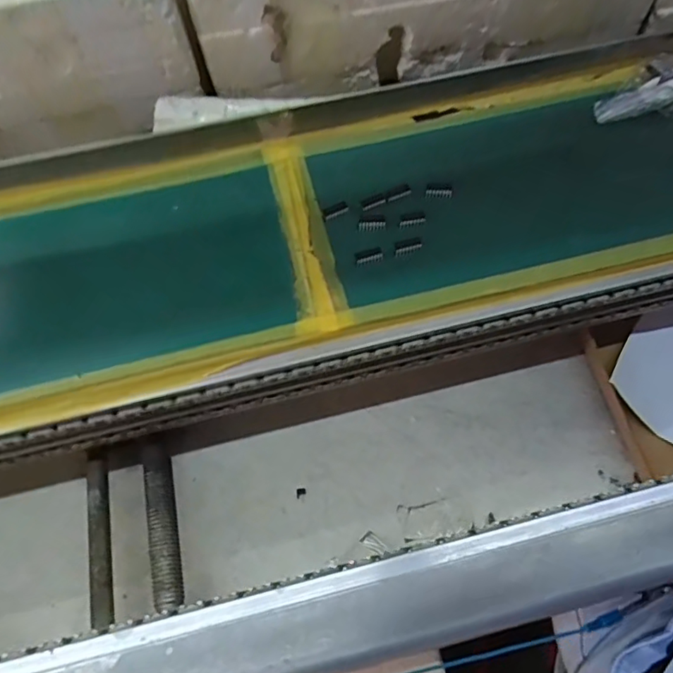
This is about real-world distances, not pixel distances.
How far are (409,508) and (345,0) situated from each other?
0.453 metres

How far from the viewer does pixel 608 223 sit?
0.413m

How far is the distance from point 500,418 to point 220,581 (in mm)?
252

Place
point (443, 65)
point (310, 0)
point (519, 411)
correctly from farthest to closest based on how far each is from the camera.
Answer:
1. point (443, 65)
2. point (310, 0)
3. point (519, 411)

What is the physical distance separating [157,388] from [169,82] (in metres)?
0.331

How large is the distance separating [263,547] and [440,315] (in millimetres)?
218

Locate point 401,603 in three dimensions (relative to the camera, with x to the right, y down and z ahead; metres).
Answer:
(0.035, 0.140, 0.271)

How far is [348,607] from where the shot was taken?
0.272 metres

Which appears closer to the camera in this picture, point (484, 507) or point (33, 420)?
point (33, 420)

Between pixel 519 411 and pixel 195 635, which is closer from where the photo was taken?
pixel 195 635

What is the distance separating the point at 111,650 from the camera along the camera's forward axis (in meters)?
0.271

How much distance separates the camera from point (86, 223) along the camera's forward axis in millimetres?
421

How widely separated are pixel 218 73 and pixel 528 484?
47.8 cm

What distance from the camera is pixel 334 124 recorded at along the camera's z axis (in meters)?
0.440

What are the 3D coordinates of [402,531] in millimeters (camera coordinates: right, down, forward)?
(50, 148, 393)

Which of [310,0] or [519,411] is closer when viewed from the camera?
[519,411]

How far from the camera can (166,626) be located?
10.96 inches

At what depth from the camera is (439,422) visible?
433 millimetres

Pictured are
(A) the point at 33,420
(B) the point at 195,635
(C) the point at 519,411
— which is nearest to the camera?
(B) the point at 195,635

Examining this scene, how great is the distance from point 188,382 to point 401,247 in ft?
0.559

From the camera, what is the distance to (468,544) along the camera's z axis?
11.22 inches

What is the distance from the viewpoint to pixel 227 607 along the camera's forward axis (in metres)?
0.280

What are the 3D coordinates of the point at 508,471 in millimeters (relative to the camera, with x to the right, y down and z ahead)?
(138, 108, 414)
